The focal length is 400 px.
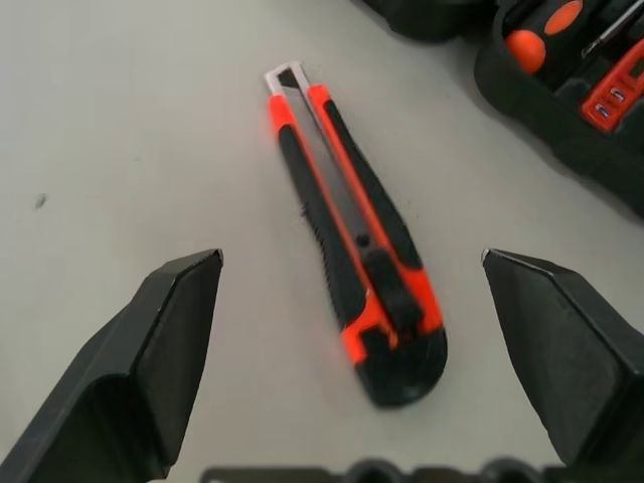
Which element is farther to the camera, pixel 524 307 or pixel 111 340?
pixel 524 307

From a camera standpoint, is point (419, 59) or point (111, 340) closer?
point (111, 340)

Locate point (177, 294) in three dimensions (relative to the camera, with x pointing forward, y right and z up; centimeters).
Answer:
(7.3, -2.7, -1.0)

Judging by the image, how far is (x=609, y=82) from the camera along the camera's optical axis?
0.18m

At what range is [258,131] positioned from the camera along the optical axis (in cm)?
18.4

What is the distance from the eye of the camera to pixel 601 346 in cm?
6.2

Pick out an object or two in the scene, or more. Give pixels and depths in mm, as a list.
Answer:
- knife [352,272]: 149 mm

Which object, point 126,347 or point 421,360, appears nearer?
point 126,347

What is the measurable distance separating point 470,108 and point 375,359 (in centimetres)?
13.4

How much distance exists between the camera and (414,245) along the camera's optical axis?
6.27 inches

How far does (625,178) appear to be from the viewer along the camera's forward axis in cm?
16.9

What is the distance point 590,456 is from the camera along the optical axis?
0.07 meters

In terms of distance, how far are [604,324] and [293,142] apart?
0.445 feet

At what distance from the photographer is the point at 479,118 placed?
0.638 ft

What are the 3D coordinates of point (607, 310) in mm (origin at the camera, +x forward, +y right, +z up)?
(67, 49, -12)

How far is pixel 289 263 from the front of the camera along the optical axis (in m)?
0.16

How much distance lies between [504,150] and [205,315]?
163 mm

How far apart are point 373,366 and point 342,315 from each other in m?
0.02
